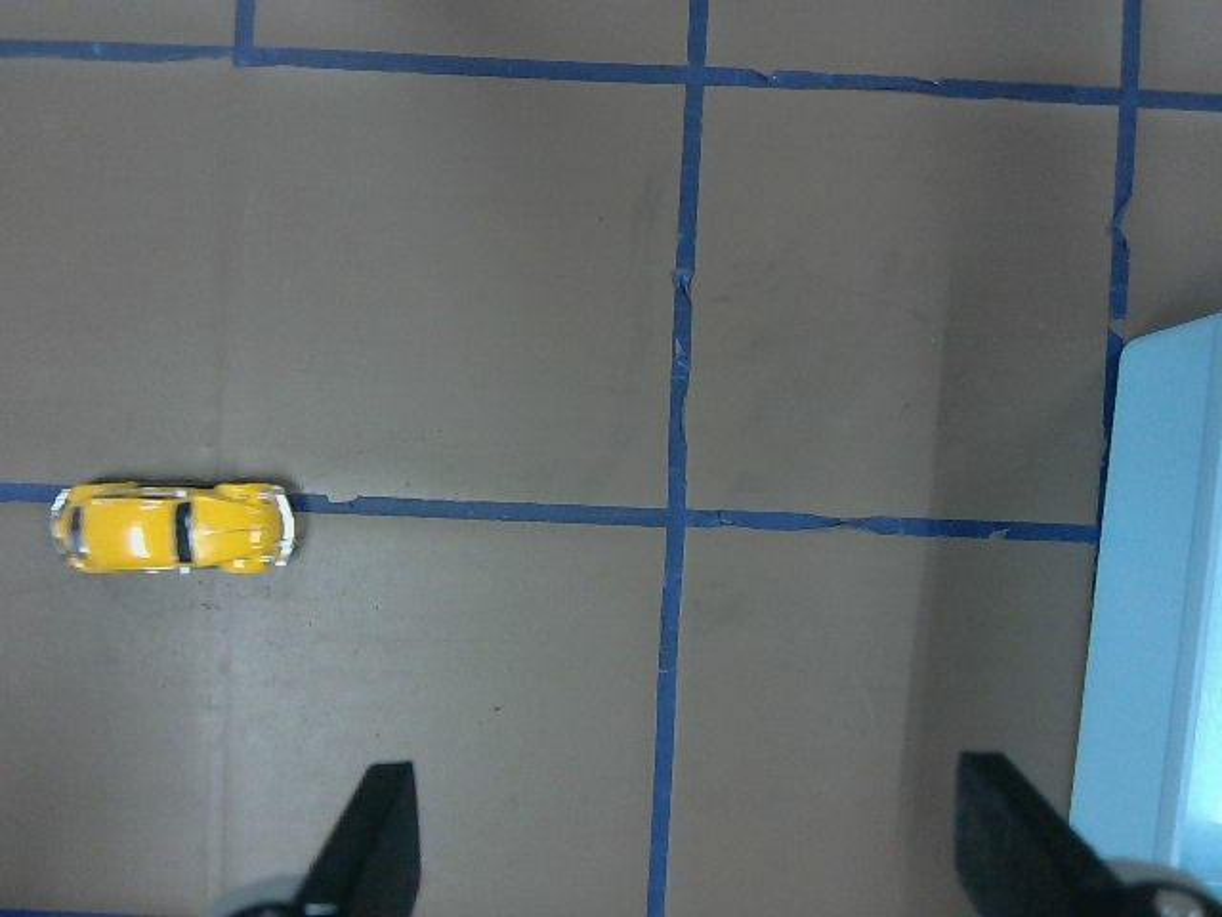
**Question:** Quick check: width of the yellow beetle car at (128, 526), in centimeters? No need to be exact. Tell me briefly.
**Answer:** The yellow beetle car at (128, 526) is approximately 4 cm in width.

